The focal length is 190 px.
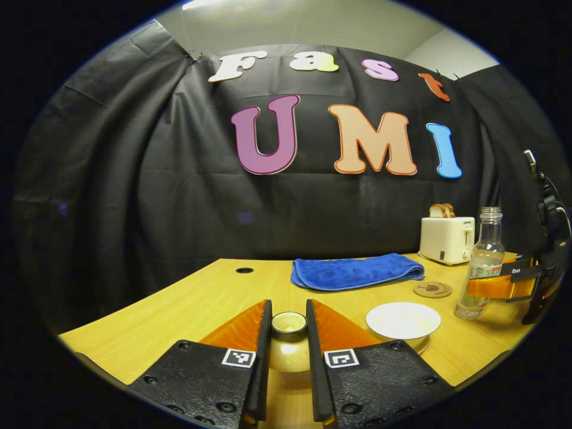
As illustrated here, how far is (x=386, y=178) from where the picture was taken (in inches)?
24.67

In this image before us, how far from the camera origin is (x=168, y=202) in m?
0.552

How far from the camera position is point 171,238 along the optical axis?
1.842 feet

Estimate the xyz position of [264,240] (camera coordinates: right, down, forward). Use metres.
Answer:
(-0.079, 0.110, 0.701)

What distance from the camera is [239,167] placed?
688 mm

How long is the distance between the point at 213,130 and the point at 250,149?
19.8 centimetres

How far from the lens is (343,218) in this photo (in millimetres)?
659

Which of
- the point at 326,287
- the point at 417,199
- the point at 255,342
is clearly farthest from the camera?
the point at 417,199

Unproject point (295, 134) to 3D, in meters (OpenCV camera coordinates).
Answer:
(0.031, -0.296, 0.576)

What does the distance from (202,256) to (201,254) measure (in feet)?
0.044

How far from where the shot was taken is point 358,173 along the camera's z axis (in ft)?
2.074

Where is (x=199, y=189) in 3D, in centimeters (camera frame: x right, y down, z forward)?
(-32.3, -10.9, 66.0)

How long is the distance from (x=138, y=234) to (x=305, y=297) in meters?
0.528

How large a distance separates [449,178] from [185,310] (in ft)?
3.207

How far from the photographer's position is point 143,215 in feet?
1.561

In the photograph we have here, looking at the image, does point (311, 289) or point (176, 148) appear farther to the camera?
point (176, 148)

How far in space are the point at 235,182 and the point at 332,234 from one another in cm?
41.9

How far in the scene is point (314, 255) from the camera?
0.687m

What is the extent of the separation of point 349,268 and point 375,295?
135mm

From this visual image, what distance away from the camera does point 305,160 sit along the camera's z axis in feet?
2.139

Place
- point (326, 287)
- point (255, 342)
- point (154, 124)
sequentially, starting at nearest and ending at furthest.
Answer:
point (255, 342), point (326, 287), point (154, 124)

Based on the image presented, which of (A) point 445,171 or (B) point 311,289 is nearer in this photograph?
(B) point 311,289

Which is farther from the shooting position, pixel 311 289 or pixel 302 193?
pixel 302 193
